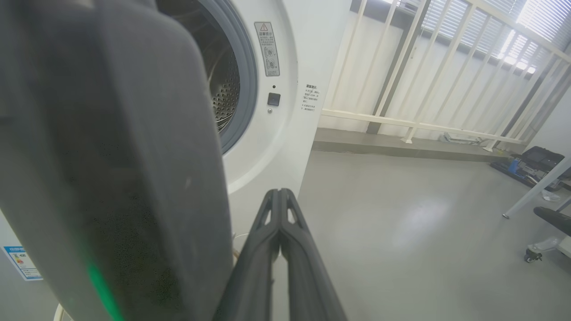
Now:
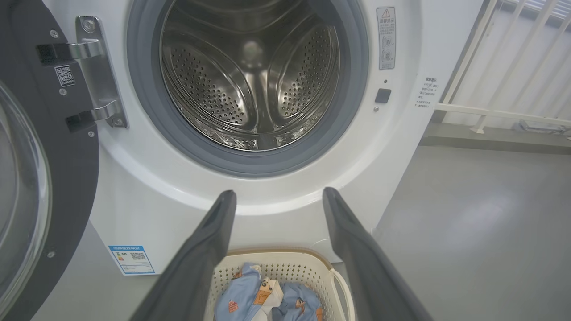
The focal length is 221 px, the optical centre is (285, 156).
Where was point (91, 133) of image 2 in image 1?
out of view
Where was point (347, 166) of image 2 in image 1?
[250, 163]
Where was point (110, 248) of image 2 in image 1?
[7, 249]
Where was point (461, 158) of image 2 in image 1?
[391, 165]
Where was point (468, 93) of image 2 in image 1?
[397, 108]
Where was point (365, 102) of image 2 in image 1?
[259, 105]
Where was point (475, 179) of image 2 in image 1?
[400, 182]
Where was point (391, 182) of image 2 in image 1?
[293, 178]
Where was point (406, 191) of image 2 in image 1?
[337, 193]
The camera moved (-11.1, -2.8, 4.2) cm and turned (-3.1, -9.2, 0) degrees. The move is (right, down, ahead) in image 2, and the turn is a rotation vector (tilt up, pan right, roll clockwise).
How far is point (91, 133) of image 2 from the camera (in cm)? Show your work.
In image 1: out of view, so can't triangulate
Depth ≈ 25.5 cm
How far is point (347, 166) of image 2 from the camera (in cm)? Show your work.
In image 1: (250, 163)
Lens distortion: small
Without the rotation = (250, 163) rotated by (3.1, 9.2, 0) degrees = (286, 151)
Shift in x = 286 − 347 = -61 px
Pixels from centre = 286 − 285 = 1 px
Depth = (focal length × move right − pixels from centre × move ahead) ÷ shift = (221 × (-11.1) − 1 × 4.2) ÷ (-61) = (-2453.1 − 4.2) ÷ (-61) = -2457.3 ÷ (-61) = 40.3 cm
